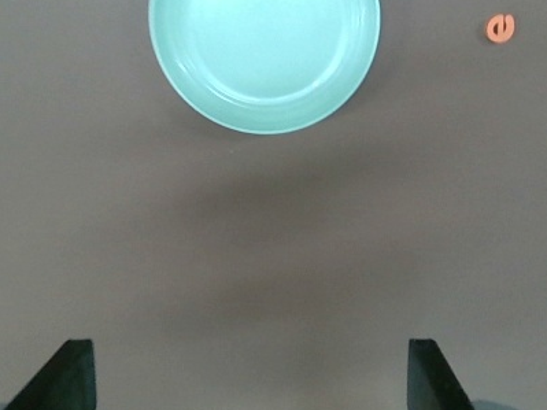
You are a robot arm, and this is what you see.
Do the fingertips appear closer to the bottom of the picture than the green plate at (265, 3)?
yes

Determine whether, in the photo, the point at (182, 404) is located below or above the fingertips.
below

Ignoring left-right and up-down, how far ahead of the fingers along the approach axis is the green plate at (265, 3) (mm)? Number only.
319

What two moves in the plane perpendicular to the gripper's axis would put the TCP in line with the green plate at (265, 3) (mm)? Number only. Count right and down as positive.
[-9, -164]

